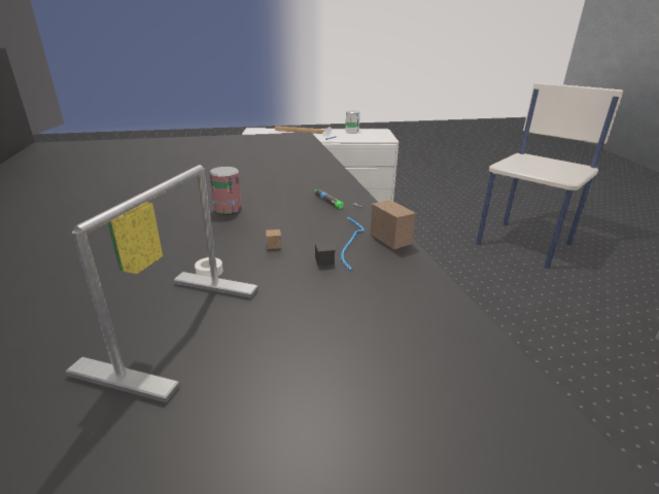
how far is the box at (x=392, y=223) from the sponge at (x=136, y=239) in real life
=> 0.533 metres
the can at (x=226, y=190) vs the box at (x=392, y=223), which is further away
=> the can
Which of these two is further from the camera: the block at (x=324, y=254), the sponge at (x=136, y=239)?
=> the block
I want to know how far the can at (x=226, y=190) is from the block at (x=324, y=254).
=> 0.360 metres
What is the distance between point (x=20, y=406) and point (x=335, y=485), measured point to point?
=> 0.415 metres
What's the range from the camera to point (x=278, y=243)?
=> 0.916 metres
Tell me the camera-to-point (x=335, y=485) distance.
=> 0.444 metres
